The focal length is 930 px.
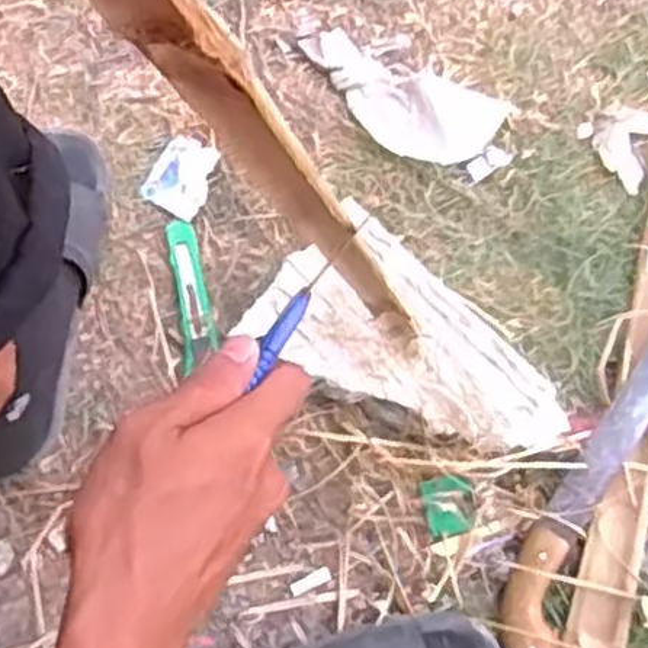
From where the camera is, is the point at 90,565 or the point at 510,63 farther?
the point at 510,63

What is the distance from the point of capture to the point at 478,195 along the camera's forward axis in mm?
730

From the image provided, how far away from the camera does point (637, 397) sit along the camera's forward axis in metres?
0.682

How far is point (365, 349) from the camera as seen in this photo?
64.5 cm

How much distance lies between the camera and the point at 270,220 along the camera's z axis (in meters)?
0.726

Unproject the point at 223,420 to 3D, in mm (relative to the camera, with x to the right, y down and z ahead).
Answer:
(-38, 37, 354)

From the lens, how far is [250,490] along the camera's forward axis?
0.348 metres

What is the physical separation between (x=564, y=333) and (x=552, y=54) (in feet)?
0.799

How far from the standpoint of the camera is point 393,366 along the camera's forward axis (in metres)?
0.646

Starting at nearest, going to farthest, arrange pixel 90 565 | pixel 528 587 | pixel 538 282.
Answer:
pixel 90 565
pixel 528 587
pixel 538 282

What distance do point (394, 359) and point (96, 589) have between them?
0.363 meters

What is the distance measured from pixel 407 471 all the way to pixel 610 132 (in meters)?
0.327

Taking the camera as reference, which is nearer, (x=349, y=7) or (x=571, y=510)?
(x=571, y=510)

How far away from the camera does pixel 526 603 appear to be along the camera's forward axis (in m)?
0.647

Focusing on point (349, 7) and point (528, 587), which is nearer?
point (528, 587)

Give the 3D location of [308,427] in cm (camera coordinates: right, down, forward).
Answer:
(-1.1, 7.5, 67.3)

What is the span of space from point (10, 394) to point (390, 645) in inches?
11.23

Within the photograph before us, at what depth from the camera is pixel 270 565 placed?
0.670m

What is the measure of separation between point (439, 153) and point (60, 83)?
311 mm

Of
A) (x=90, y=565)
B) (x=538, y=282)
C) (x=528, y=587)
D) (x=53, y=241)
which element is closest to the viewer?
(x=90, y=565)

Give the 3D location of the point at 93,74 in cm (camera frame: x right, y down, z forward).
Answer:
(-18.7, -20.3, 74.9)

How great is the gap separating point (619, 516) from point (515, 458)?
0.086m

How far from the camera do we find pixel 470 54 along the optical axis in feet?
2.527
